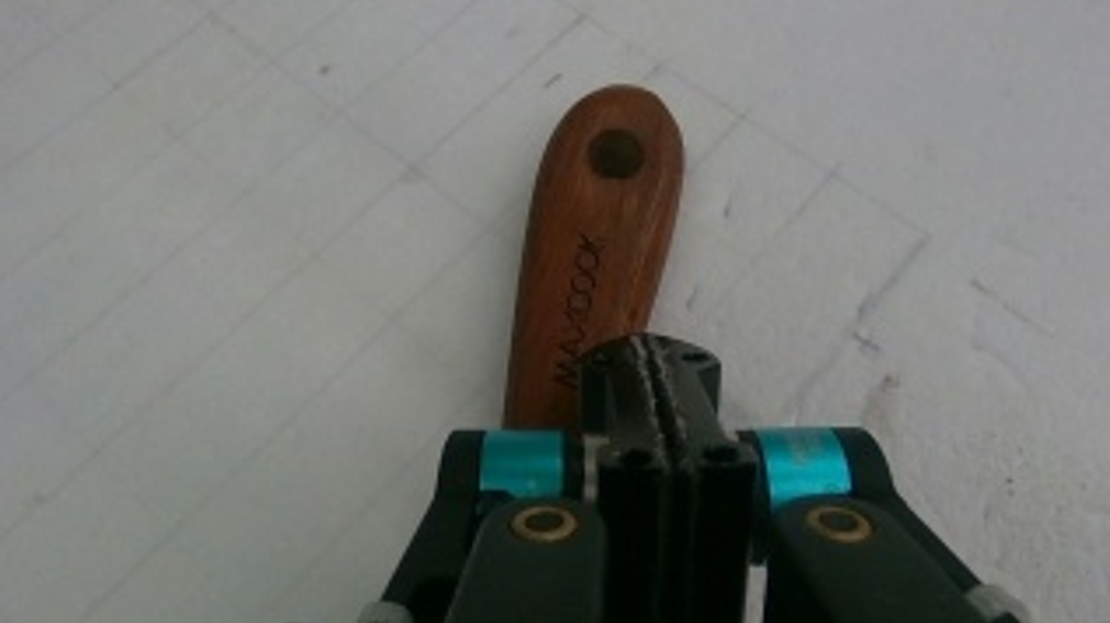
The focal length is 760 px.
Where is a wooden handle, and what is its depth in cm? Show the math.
Position in the image: (607, 190)
Opposite edges: (526, 248), (660, 274)
Apparent size = √((660 - 526)² + (274 - 248)²) = 136 px
Physical size ≈ 2.2 cm
Distance = focal length × physical size / apparent size = 760 × 2.2 / 136 = 12.3 cm
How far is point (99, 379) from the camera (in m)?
0.124
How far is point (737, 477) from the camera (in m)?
0.073
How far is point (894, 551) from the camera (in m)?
0.065
